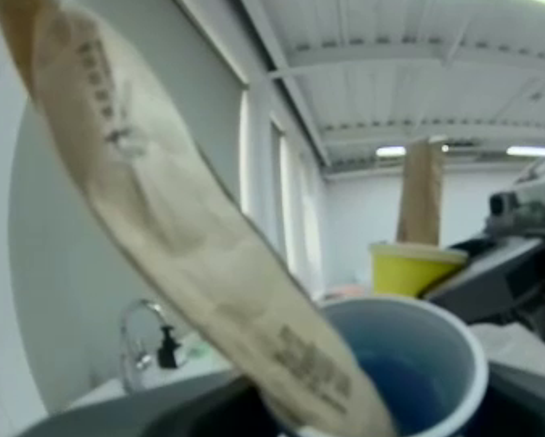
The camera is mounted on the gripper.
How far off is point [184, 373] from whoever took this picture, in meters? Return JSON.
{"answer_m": 0.73}
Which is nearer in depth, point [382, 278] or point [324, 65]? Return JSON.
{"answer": "point [382, 278]"}
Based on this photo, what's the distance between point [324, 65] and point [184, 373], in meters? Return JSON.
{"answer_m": 2.24}
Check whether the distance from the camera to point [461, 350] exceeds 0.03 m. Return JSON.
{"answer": true}
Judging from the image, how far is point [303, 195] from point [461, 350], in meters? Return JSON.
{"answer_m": 3.17}
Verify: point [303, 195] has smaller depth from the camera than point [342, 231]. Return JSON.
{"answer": true}
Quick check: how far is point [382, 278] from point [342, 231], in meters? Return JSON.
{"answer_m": 4.54}
